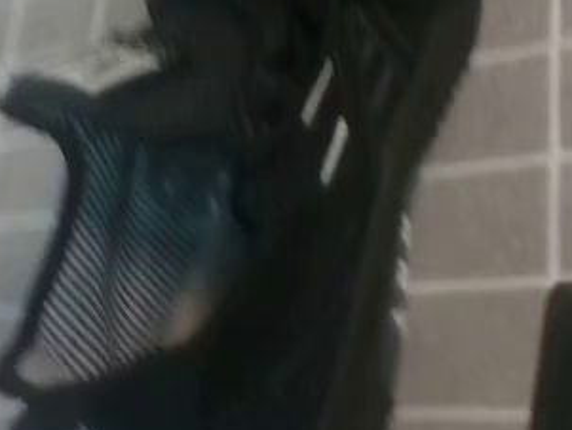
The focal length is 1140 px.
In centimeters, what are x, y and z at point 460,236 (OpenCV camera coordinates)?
(5.3, 0.7, 36.0)

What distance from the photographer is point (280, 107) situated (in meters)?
0.33

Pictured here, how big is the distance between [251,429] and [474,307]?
0.262ft

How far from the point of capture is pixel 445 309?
353 millimetres

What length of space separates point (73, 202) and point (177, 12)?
0.227ft

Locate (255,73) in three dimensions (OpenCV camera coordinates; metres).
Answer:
(-0.009, -0.041, 0.331)

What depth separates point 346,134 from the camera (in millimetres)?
338

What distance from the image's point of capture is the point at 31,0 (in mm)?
505

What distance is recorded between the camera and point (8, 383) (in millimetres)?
305

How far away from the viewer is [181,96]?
32.1cm

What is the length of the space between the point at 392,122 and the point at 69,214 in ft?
0.33

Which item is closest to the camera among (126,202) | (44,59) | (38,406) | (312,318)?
(38,406)

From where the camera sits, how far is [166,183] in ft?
1.19

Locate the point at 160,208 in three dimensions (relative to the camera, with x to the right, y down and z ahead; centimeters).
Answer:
(-4.0, -0.2, 36.2)

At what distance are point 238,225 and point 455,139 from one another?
7.5cm

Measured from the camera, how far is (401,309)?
14.15 inches

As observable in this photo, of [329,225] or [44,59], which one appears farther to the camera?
[44,59]

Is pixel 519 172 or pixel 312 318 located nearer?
pixel 312 318

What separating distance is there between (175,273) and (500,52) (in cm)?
12.7

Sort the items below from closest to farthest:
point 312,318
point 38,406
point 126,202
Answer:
1. point 38,406
2. point 312,318
3. point 126,202

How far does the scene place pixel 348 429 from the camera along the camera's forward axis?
1.069 feet

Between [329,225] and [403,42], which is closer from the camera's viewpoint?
[329,225]
